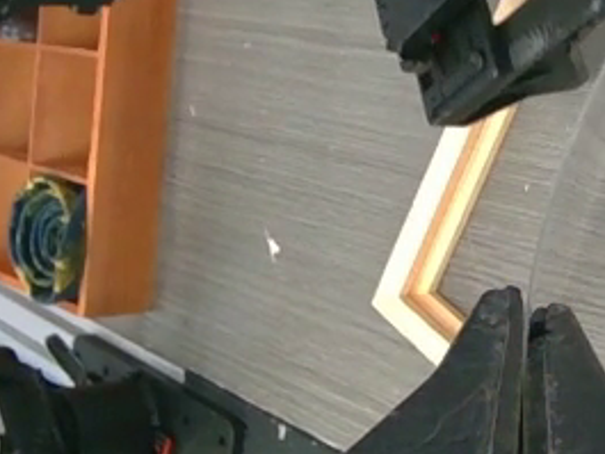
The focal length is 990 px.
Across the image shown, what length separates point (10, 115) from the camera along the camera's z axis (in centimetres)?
78.1

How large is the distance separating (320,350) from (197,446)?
13.4 cm

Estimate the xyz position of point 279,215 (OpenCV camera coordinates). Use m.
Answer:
(-0.010, -0.007, 0.612)

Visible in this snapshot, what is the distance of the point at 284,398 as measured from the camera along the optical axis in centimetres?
61.5

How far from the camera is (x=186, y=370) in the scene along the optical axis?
0.694 meters

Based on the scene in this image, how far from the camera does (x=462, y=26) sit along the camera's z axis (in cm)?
36.2

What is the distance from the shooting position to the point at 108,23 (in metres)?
0.669

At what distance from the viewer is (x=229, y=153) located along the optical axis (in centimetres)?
65.1

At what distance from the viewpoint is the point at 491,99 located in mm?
380

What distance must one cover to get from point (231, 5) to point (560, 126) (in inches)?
10.62

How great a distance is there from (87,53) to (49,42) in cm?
5.1

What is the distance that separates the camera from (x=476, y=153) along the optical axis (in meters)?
0.482

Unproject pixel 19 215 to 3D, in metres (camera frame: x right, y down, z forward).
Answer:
(-0.185, -0.009, 0.740)

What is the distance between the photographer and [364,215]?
21.85 inches

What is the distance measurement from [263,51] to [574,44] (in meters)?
0.299

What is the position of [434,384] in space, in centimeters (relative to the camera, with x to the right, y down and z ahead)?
(1.4, 1.7, 10.6)
